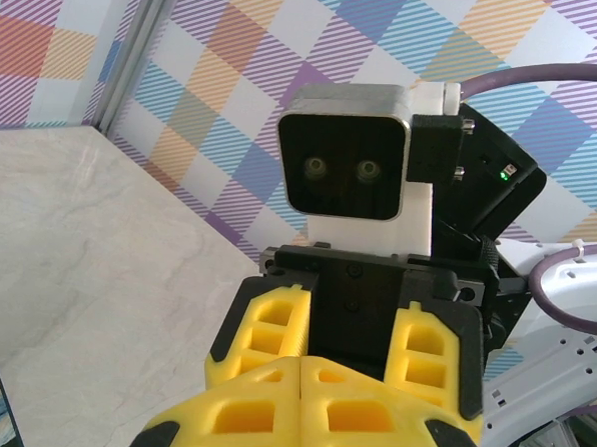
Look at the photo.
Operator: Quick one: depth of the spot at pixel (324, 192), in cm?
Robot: 14.2 cm
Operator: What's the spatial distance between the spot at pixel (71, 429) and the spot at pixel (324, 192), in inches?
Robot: 14.2 in
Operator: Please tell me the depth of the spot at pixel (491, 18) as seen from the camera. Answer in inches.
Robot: 23.3 in
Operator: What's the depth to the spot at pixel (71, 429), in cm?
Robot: 35.2 cm
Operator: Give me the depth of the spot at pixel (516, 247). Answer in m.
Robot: 0.297 m
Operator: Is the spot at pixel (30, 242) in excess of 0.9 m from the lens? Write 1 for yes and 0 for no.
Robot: 0
